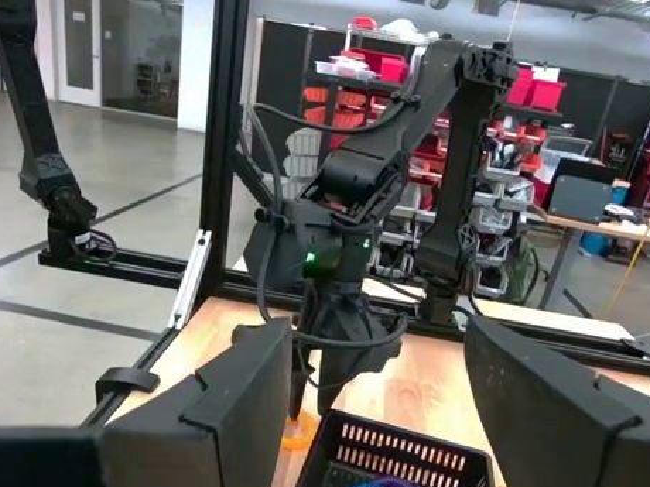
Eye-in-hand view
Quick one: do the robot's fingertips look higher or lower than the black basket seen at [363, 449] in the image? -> higher
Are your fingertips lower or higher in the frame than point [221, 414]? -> higher
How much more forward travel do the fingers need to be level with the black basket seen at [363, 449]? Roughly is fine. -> 25 centimeters
